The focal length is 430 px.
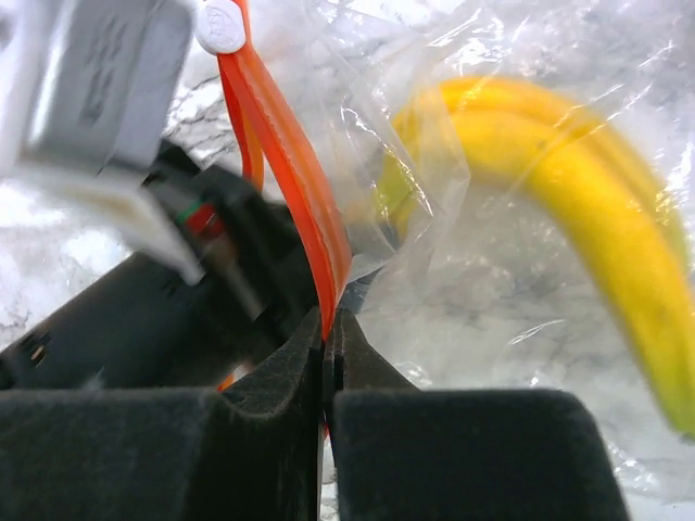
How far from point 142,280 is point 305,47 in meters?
0.190

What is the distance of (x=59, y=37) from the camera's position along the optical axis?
79 mm

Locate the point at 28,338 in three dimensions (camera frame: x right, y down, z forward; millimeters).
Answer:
(-95, 23, 126)

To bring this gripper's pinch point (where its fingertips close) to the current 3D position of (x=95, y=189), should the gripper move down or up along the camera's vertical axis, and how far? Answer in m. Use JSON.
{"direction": "up", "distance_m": 0.035}

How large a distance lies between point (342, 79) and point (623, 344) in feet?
0.747

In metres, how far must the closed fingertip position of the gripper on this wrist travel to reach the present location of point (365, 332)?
0.119

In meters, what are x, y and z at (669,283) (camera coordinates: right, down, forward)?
(0.163, 0.011, 0.215)

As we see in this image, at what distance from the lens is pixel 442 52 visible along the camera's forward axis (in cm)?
24.8

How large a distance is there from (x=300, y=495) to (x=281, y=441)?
0.96 inches

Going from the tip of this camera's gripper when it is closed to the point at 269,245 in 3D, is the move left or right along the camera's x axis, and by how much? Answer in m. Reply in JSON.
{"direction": "left", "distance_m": 0.019}

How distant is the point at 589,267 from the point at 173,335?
0.217 meters

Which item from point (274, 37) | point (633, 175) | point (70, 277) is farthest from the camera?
point (70, 277)

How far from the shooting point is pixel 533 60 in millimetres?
242

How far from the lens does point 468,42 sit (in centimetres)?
24.5

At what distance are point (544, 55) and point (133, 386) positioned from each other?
26.0 cm

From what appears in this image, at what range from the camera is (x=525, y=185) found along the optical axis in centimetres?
23.8

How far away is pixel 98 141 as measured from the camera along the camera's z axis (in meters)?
0.090

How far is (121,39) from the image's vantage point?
8.6 cm

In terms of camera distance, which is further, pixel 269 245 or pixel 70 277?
pixel 70 277

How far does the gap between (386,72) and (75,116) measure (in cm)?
20.2

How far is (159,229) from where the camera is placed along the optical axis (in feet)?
0.382

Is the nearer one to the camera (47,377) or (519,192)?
(47,377)

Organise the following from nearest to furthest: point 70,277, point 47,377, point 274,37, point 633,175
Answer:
point 47,377, point 633,175, point 274,37, point 70,277

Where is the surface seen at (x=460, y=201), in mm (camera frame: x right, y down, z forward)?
(66, -36, 251)

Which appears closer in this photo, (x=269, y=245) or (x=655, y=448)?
(x=269, y=245)

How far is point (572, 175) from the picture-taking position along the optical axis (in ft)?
0.738

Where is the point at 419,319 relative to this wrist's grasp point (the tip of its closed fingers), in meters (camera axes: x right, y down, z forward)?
(0.049, 0.016, 0.111)
